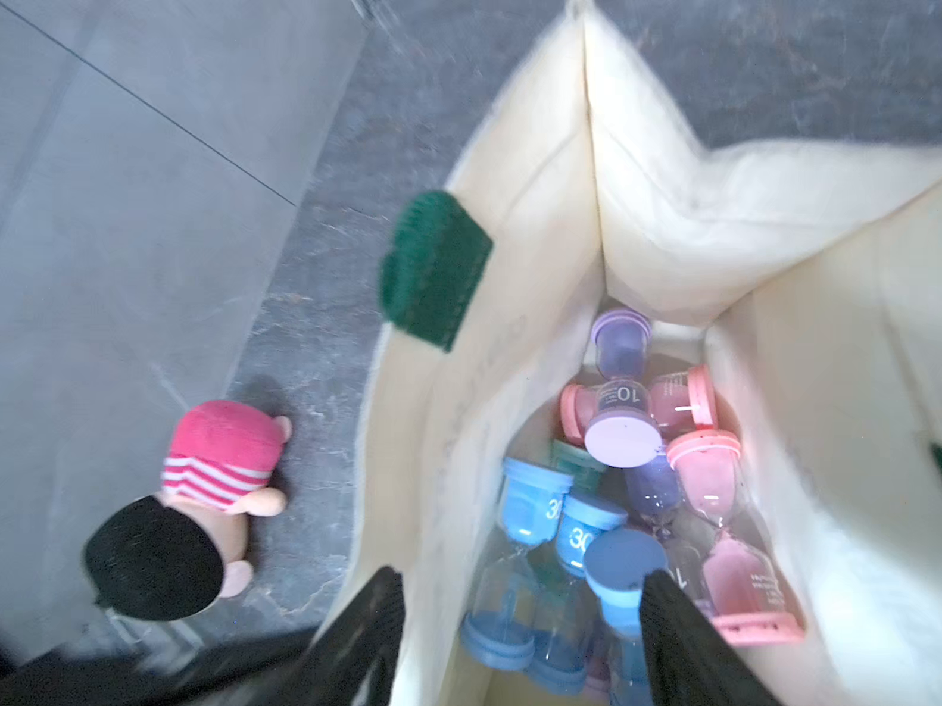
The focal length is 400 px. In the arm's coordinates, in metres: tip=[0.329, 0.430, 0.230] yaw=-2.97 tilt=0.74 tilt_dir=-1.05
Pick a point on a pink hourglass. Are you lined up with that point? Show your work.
Pink hourglass: pixel (751, 621)
Going straight down, the gripper lands at: (606, 510)
Error right in the image ≈ 0.067 m
Error up in the image ≈ -0.040 m
Image right, in the arm's axes = (cos(yaw), sin(yaw)) = (cos(-2.97), sin(-2.97)) = (-0.985, -0.171)
Image up, in the arm's axes = (-sin(yaw), cos(yaw)) = (0.171, -0.985)
Move = error right × image right + error up × image up = 0.067 × (-0.985, -0.171) + (-0.040) × (0.171, -0.985) = (-0.073, 0.028) m
New position = tip + move = (0.329, 0.430) + (-0.073, 0.028) = (0.256, 0.458) m
Distance to move = √((-0.073)² + 0.028²) = 0.078 m
Lined up (within 0.02 m)? 0.078 ≥ 0.02, so no
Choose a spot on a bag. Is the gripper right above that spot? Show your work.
Bag: pixel (854, 274)
Going straight down, the gripper lands at: (606, 510)
Error right in the image ≈ 0.090 m
Error up in the image ≈ 0.079 m
Image right, in the arm's axes = (cos(yaw), sin(yaw)) = (cos(-2.97), sin(-2.97)) = (-0.985, -0.171)
Image up, in the arm's axes = (-sin(yaw), cos(yaw)) = (0.171, -0.985)
Move = error right × image right + error up × image up = 0.090 × (-0.985, -0.171) + 0.079 × (0.171, -0.985) = (-0.075, -0.093) m
New position = tip + move = (0.329, 0.430) + (-0.075, -0.093) = (0.254, 0.337) m
Distance to move = √((-0.075)² + (-0.093)²) = 0.119 m
Lined up (within 0.02 m)? 0.119 ≥ 0.02, so no
